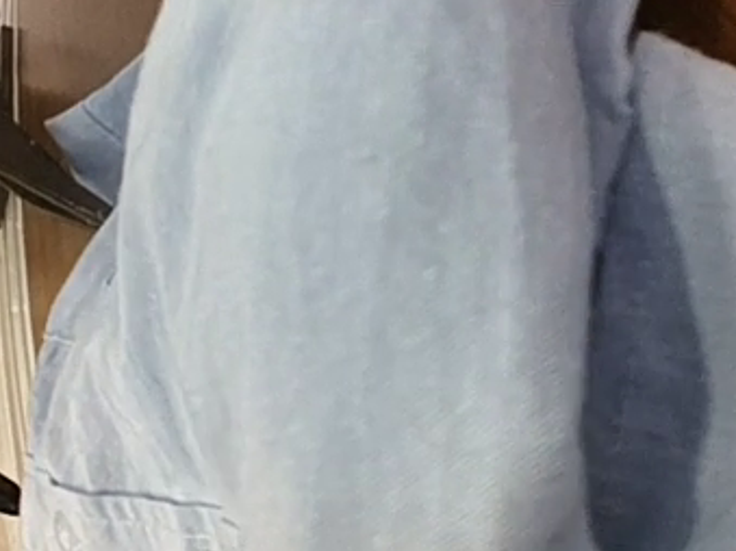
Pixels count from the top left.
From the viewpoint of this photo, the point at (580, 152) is 7.1 centimeters away.
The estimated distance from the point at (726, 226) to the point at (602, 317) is 1.8 centimeters.
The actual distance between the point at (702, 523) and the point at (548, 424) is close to 2.6 centimeters.
